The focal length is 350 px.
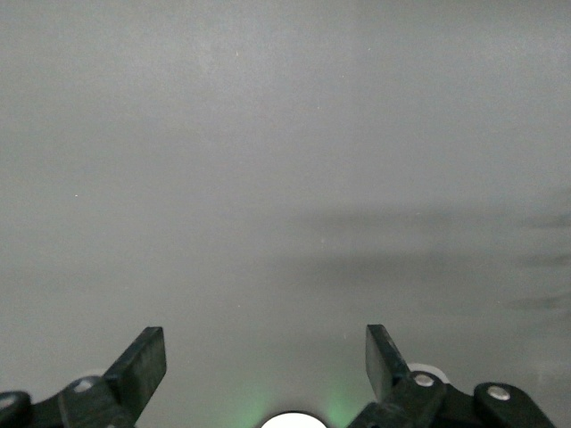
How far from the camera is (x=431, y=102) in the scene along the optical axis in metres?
0.506

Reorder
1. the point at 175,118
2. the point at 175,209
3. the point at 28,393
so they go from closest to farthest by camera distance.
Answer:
the point at 175,118 < the point at 175,209 < the point at 28,393

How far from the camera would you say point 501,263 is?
22.50 inches

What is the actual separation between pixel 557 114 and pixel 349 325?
459 mm

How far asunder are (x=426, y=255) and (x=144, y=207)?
46.5 cm

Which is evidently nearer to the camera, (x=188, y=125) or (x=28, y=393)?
(x=188, y=125)

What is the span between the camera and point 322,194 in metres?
0.544

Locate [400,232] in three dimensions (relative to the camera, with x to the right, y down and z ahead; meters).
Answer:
(0.181, 0.023, 0.559)

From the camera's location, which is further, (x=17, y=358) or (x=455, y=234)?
(x=17, y=358)

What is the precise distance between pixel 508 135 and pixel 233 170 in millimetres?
421

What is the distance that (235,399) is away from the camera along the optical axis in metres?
0.649

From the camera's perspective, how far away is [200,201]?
0.549 metres

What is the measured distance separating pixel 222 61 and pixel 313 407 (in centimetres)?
62.0

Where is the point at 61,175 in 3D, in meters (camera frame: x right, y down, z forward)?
(-0.358, -0.067, 0.541)

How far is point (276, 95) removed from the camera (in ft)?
1.663

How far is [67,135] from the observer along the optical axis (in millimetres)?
524

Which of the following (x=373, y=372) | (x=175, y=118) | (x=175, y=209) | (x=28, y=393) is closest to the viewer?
(x=373, y=372)

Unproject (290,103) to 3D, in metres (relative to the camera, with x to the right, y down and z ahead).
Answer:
(0.003, -0.168, 0.509)

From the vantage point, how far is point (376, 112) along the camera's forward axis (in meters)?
0.511

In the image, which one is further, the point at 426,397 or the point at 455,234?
the point at 455,234

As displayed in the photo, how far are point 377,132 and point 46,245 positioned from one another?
1.862ft

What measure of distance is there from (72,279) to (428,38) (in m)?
0.679

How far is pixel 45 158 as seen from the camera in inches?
21.01
